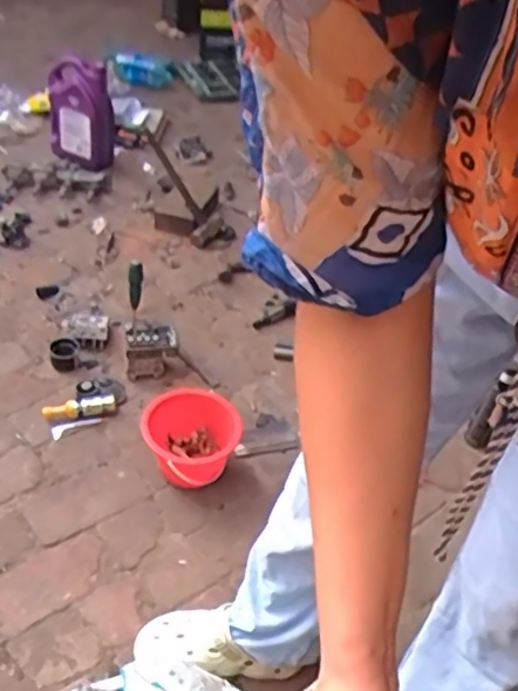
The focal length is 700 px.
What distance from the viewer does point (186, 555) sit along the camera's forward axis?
3.987 feet

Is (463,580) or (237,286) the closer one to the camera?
(463,580)

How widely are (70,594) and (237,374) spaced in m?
0.65

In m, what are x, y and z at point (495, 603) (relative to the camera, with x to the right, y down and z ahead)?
(0.236, 0.260, 0.704)

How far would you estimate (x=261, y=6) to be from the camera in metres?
0.28

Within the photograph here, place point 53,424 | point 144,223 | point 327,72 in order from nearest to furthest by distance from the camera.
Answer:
point 327,72 → point 53,424 → point 144,223

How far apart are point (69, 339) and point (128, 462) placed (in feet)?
1.23

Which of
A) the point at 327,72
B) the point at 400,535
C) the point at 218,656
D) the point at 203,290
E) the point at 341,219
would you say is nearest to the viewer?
the point at 327,72

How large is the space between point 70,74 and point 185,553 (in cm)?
152.3

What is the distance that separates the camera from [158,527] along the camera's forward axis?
125.8cm

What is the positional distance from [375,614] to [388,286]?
182 mm

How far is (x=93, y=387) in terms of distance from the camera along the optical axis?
149.9 cm

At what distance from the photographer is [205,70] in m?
2.78

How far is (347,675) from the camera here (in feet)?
1.25

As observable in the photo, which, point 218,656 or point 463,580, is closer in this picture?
point 463,580

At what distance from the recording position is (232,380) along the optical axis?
1.57 metres

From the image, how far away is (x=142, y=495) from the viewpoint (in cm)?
129.8

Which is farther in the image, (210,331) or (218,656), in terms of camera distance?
(210,331)

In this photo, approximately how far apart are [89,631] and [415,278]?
0.92m

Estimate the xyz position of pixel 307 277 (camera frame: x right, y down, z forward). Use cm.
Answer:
(2.4, -3.4, 37.6)

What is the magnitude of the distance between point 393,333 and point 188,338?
1287mm

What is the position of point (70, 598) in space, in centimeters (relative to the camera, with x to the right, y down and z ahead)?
(-31.6, 42.5, 111.8)

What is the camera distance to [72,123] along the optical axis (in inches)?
85.50
